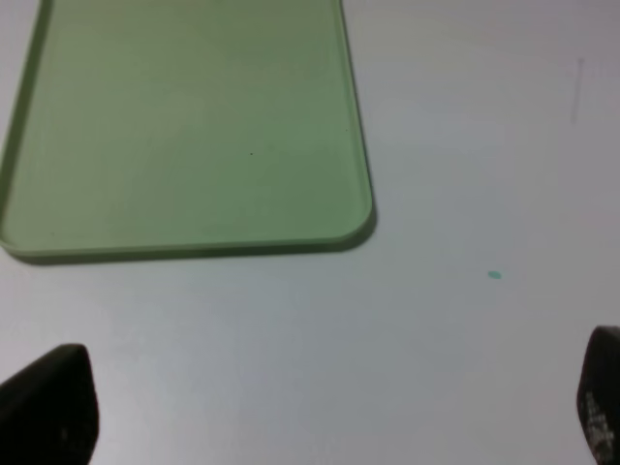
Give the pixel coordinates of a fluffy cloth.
I don't see any fluffy cloth in this image.

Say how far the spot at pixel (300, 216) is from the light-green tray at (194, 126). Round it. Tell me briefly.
Going straight from the spot at pixel (300, 216) to the light-green tray at (194, 126) covers 11 cm.

